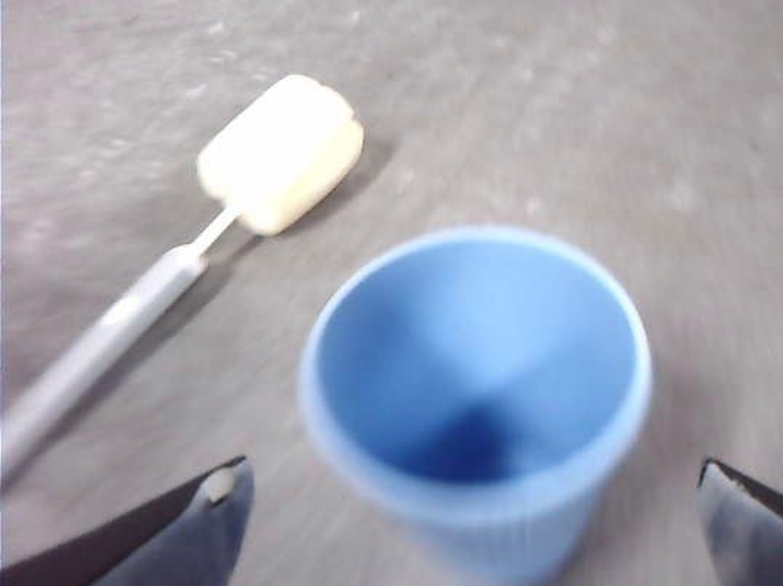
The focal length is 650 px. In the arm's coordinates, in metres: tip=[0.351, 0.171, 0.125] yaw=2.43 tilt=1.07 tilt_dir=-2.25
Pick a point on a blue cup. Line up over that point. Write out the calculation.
Blue cup: pixel (473, 388)
Spot straight below the gripper: (480, 506)
Error right in the image ≈ -0.004 m
Error up in the image ≈ 0.063 m
Image right, in the arm's axes = (cos(yaw), sin(yaw)) = (cos(2.43), sin(2.43)) = (-0.757, 0.653)
Image up, in the arm's axes = (-sin(yaw), cos(yaw)) = (-0.653, -0.757)
Move = error right × image right + error up × image up = -0.004 × (-0.757, 0.653) + 0.063 × (-0.653, -0.757) = (-0.038, -0.050) m
New position = tip + move = (0.351, 0.171) + (-0.038, -0.050) = (0.313, 0.121) m
Distance to move = √((-0.038)² + (-0.050)²) = 0.063 m
Already lined up (within 0.02 m)? 0.063 ≥ 0.02, so no
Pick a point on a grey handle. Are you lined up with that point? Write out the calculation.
Grey handle: pixel (169, 277)
Spot straight below the gripper: (480, 506)
Error right in the image ≈ -0.144 m
Error up in the image ≈ 0.152 m
Image right, in the arm's axes = (cos(yaw), sin(yaw)) = (cos(2.43), sin(2.43)) = (-0.757, 0.653)
Image up, in the arm's axes = (-sin(yaw), cos(yaw)) = (-0.653, -0.757)
Move = error right × image right + error up × image up = -0.144 × (-0.757, 0.653) + 0.152 × (-0.653, -0.757) = (0.010, -0.209) m
New position = tip + move = (0.351, 0.171) + (0.010, -0.209) = (0.361, -0.038) m
Distance to move = √(0.010² + (-0.209)²) = 0.209 m
Lined up (within 0.02 m)? 0.209 ≥ 0.02, so no
